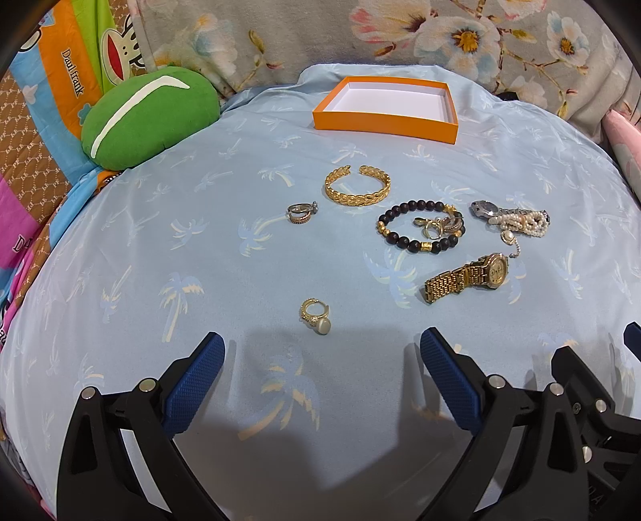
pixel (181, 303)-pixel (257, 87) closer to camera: Pixel (181, 303)
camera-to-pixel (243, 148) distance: 31 centimeters
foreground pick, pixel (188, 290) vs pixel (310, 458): Pixel (310, 458)
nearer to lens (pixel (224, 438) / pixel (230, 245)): Pixel (224, 438)
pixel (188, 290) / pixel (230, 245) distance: 5 centimeters
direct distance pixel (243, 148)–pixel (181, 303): 25 centimeters
